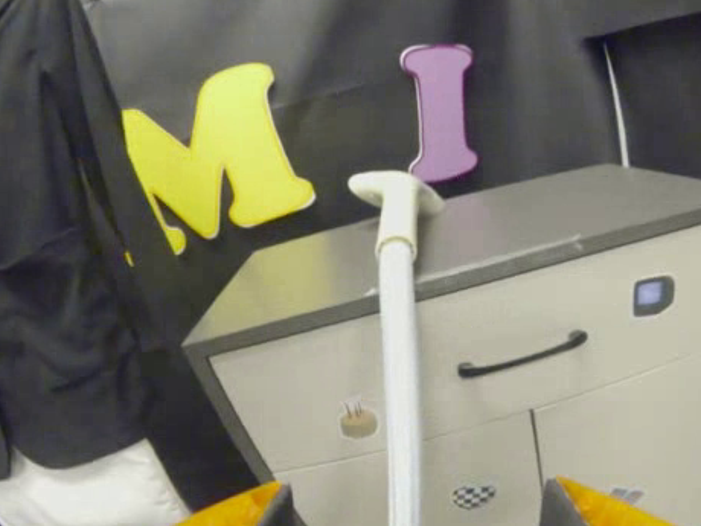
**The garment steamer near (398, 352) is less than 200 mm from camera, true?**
No.

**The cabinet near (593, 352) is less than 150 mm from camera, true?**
No.

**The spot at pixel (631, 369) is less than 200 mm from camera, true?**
No.

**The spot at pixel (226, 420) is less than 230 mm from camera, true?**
No.

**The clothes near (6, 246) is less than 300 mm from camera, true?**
No.

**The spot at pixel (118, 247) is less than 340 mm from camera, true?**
No.

